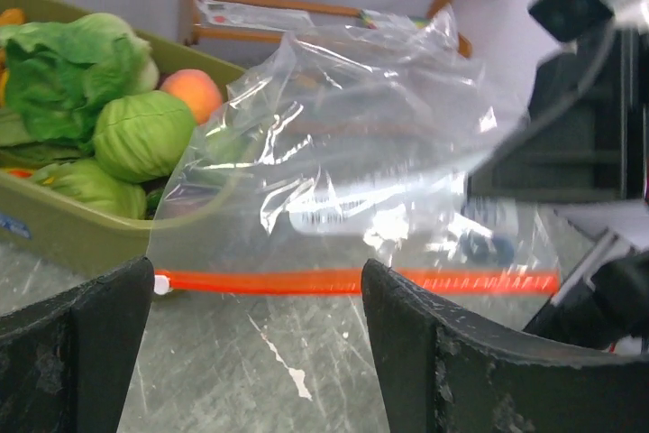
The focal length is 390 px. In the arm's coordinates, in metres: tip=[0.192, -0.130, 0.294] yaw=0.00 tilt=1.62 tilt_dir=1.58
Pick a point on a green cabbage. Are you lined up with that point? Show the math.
Green cabbage: pixel (79, 63)
Going straight down, the gripper lands: below the image
Error right in the image ~ -0.155 m
Error up in the image ~ 0.237 m
Image right, in the arm's axes = (cos(yaw), sin(yaw)) = (cos(0.00), sin(0.00)) = (1.000, 0.000)
Image up, in the arm's axes = (-sin(yaw), cos(yaw)) = (0.000, 1.000)
Move = error right * image right + error up * image up = -0.155 * (1.000, 0.000) + 0.237 * (0.000, 1.000) = (-0.155, 0.237) m
Target = tip + move = (0.192, -0.130) + (-0.155, 0.237) = (0.037, 0.107) m
Distance to move = sqrt((-0.155)**2 + 0.237**2) = 0.283 m
Lined up (within 0.02 m)? 0.283 >= 0.02, so no
